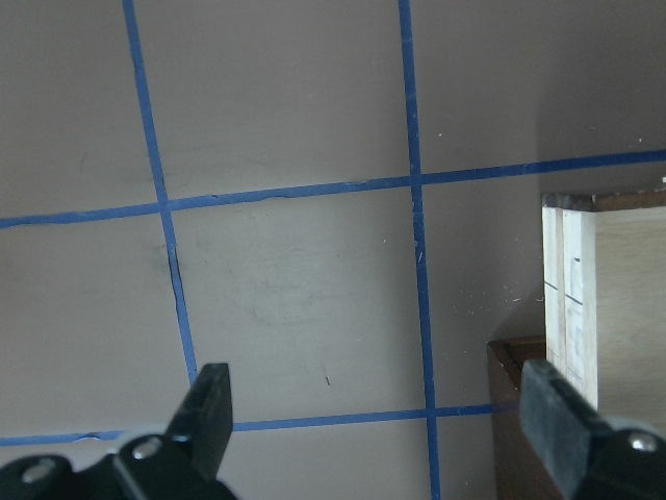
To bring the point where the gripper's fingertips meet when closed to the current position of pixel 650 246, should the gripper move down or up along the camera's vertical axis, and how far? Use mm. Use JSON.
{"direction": "up", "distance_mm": 40}

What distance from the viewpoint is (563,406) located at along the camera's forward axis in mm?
114

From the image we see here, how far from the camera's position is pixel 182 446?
108mm

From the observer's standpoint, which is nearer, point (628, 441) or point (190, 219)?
point (628, 441)

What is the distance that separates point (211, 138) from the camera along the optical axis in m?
0.448

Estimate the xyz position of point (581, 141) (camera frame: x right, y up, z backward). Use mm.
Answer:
(215, 97, -435)

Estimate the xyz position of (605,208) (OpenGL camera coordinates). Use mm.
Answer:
(142, 22, -262)

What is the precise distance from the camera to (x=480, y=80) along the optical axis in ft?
1.405

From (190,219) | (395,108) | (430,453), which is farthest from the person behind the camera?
(430,453)

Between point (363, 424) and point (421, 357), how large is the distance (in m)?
0.094

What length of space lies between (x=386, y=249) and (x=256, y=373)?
18.3 centimetres

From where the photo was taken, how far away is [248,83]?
43.6cm

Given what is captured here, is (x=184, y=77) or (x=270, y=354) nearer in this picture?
(x=184, y=77)

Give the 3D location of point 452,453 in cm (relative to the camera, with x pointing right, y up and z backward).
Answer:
(11.5, -21.3, -50.5)

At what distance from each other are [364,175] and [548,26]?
0.202m

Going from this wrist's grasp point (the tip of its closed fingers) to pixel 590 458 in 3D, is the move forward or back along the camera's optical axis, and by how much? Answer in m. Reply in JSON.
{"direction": "back", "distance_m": 0.057}

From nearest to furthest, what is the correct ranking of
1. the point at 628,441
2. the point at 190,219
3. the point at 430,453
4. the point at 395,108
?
the point at 628,441 < the point at 395,108 < the point at 190,219 < the point at 430,453

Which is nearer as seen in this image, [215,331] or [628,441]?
[628,441]

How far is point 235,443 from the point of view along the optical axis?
1.682 feet

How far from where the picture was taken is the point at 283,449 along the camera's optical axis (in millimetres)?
512

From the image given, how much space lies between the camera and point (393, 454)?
1.665 feet

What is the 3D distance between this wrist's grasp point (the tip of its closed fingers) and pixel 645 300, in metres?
0.269

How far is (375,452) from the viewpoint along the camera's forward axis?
20.00 inches

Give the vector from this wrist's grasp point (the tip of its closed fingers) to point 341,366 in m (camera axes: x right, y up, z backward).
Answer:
(-0.011, -0.079, -0.330)

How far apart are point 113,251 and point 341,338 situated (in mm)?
239

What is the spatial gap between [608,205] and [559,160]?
7.65 inches

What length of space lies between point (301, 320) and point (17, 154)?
1.023ft
